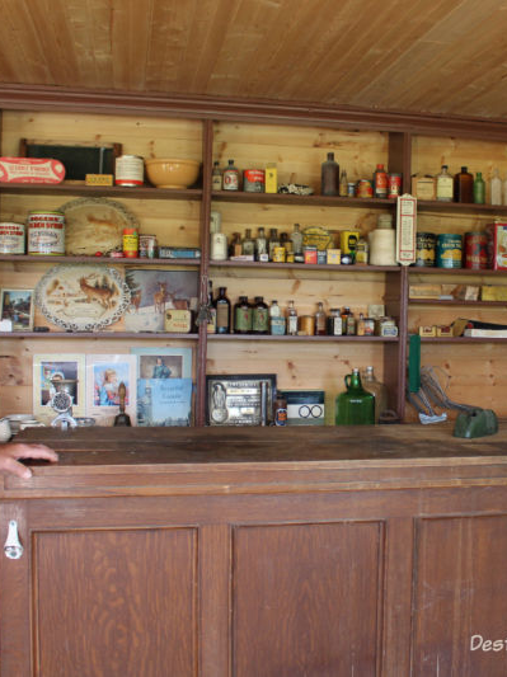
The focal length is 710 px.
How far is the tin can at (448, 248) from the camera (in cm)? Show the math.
Endpoints: (449, 233), (449, 268)
True size ≈ 20.7 cm
Size in the image = 268 - 233 = 35 px
Distance from the camera = focal length · true size / size in the image = 710 · 20.7 / 35 = 419.9 cm
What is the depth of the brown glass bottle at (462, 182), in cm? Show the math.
Endpoints: (463, 166), (463, 203)
True size ≈ 22.1 cm
Size in the image = 203 - 166 = 37 px
Distance from the camera = focal length · true size / size in the image = 710 · 22.1 / 37 = 424.1 cm
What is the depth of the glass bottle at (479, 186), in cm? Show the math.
Endpoints: (479, 172), (479, 204)
True size ≈ 19.0 cm
Size in the image = 204 - 172 = 32 px
Distance from the camera = focal length · true size / size in the image = 710 · 19.0 / 32 = 421.6 cm
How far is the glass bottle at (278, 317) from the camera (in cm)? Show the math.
Endpoints: (276, 300), (277, 335)
True size ≈ 19.6 cm
Size in the image = √((277 - 276)² + (335 - 300)²) = 35 px
Distance from the camera = focal length · true size / size in the image = 710 · 19.6 / 35 = 397.6 cm
